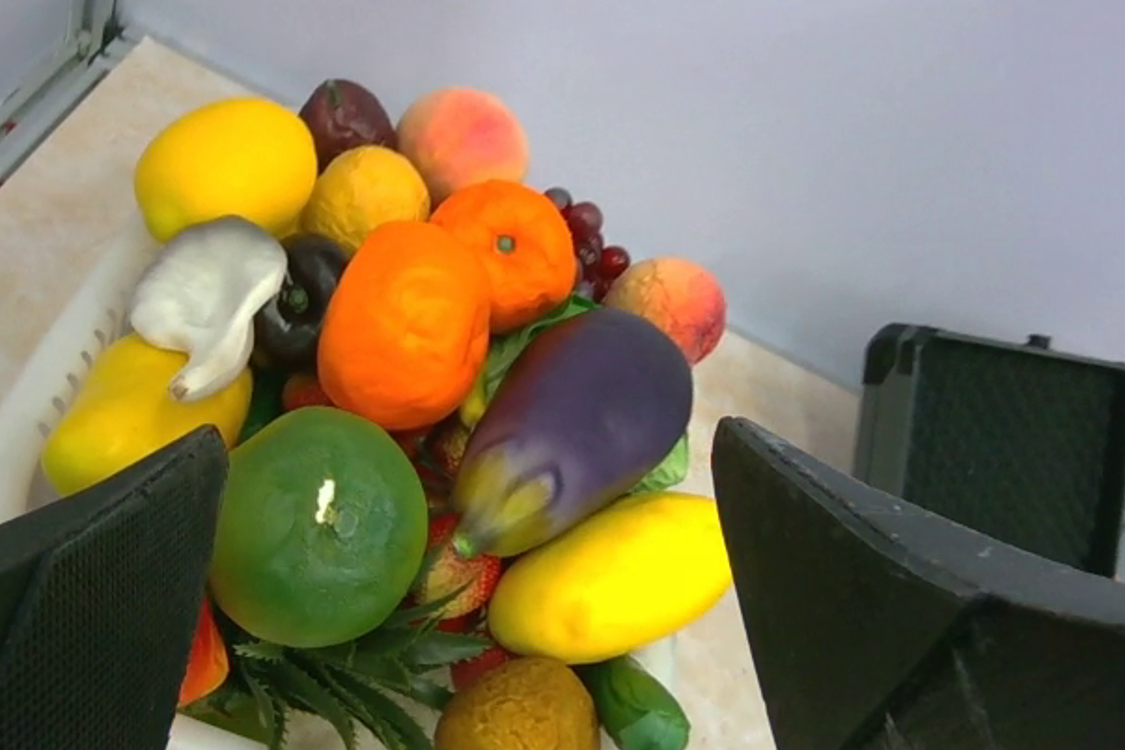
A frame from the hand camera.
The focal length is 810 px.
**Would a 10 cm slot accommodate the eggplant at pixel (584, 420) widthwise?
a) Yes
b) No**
a

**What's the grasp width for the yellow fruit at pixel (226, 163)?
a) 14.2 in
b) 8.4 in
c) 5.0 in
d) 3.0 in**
d

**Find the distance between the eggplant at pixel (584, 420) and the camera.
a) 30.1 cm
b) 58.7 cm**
a

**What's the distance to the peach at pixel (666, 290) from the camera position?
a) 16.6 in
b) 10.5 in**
a

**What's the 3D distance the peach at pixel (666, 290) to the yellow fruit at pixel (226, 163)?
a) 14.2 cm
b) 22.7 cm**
b

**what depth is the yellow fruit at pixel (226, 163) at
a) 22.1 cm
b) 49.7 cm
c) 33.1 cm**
c

